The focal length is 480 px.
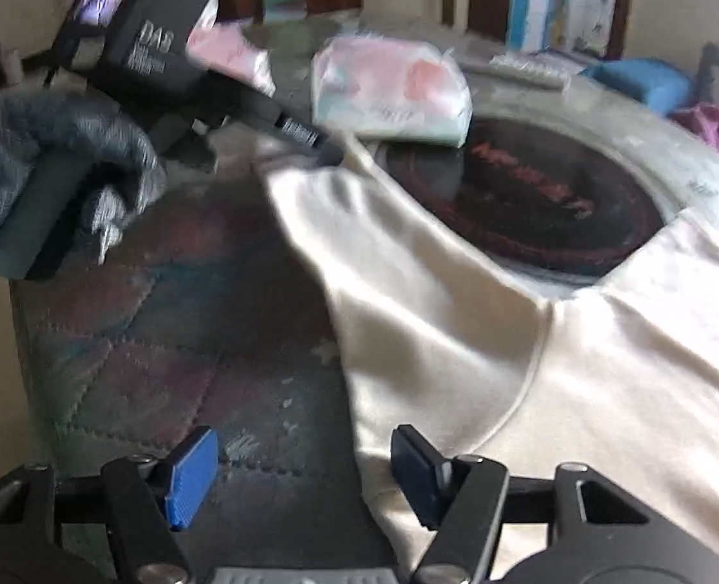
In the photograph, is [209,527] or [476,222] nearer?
[209,527]

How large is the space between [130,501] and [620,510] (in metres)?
0.09

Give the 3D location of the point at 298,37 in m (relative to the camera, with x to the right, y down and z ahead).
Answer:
(-0.080, -0.382, 0.640)

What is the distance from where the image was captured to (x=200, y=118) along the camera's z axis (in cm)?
21.4

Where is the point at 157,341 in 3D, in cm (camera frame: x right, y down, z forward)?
(-9.6, 2.3, 21.3)

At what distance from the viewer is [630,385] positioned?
196mm

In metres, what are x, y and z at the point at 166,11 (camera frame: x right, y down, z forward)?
(-0.072, -0.113, 0.155)

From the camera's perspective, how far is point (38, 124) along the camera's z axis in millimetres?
159

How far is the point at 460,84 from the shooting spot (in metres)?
0.35

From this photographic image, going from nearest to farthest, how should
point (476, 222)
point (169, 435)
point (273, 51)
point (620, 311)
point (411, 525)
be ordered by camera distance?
1. point (411, 525)
2. point (169, 435)
3. point (620, 311)
4. point (476, 222)
5. point (273, 51)

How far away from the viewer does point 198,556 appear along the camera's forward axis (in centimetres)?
14.3

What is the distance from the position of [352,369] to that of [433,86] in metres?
0.25

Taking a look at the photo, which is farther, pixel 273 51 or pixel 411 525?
pixel 273 51

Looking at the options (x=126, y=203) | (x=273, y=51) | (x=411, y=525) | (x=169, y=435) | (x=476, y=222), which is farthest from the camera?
(x=273, y=51)

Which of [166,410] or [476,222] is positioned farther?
[476,222]

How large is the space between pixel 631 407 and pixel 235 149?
321 mm

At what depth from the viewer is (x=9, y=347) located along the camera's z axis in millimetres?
205

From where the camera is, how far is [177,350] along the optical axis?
0.688ft

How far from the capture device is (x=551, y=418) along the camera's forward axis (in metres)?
0.18

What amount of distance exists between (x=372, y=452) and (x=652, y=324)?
16.4 centimetres

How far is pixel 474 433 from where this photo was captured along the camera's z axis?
6.91 inches

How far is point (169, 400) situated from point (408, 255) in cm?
14.7

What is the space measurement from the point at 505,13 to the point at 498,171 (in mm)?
2438
